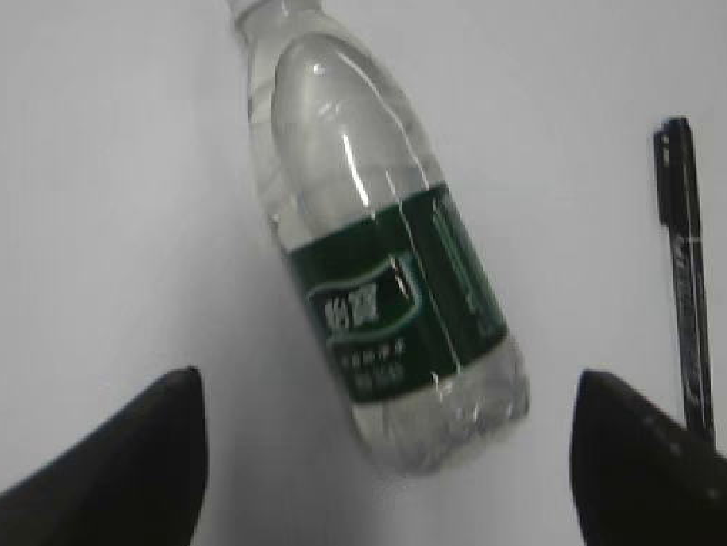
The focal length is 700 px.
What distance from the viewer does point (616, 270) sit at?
282 millimetres

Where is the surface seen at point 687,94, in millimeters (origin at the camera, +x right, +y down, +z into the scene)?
(135, -74, 289)

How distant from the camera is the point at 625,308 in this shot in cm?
28.2

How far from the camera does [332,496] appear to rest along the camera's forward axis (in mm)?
261

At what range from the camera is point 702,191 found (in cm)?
28.9

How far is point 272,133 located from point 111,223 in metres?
0.068

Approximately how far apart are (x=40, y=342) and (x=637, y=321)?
224mm

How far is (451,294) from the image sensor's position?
0.216 m

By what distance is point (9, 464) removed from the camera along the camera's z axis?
0.242 meters

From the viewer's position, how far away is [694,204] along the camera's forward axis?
0.281m

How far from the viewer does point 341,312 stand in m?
0.220

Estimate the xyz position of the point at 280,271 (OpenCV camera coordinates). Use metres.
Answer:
(-0.031, -0.001, 0.258)

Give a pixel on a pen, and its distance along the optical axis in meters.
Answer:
(684,281), 0.283 meters

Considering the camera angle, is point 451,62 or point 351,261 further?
point 451,62

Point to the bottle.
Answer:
(372, 275)

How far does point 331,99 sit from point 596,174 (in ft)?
0.403

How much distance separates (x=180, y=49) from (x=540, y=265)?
0.159 m

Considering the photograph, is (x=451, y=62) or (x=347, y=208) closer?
(x=347, y=208)

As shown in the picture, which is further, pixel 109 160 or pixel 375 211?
pixel 109 160
